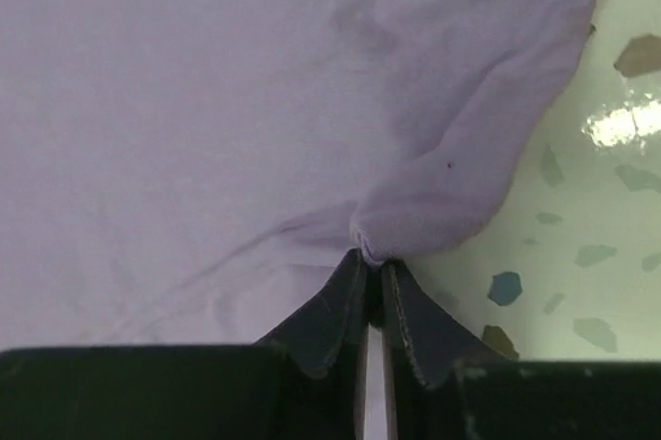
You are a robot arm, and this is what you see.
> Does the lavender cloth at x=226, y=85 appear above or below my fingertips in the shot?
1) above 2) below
1)
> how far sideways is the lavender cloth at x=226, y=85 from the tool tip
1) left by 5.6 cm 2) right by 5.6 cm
1)
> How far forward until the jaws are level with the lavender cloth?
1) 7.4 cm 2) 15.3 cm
1)
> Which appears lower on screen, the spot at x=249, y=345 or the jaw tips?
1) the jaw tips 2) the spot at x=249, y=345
2)
